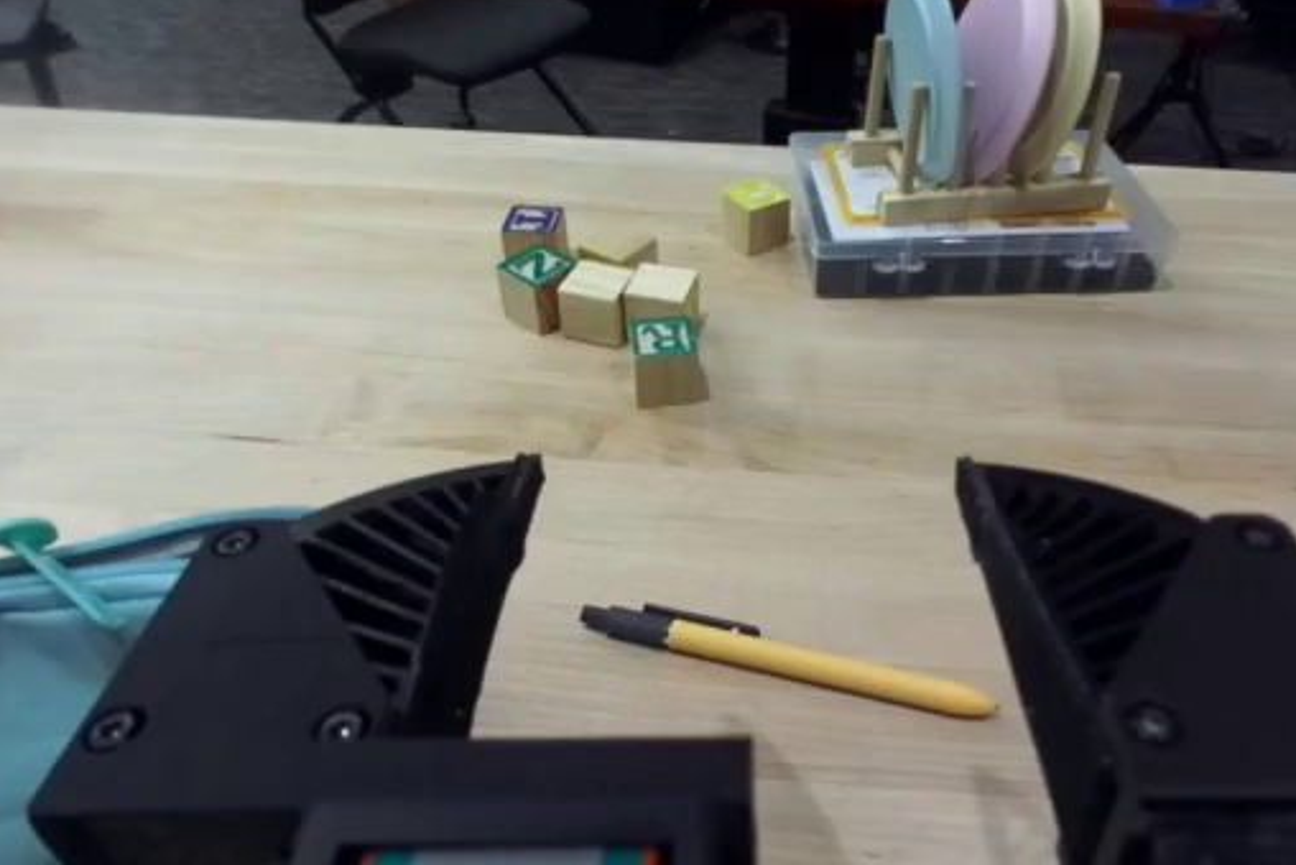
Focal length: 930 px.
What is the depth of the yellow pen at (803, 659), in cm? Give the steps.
Actual size ≈ 14.7 cm
Edge pixels: (582, 609), (993, 702)
Size in the image = sqrt((993 - 582)^2 + (702 - 609)^2) = 421 px
Depth = focal length * actual size / size in the image = 930 * 14.7 / 421 = 32.5 cm
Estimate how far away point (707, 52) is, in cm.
290.0
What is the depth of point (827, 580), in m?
0.36
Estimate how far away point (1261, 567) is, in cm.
13.0
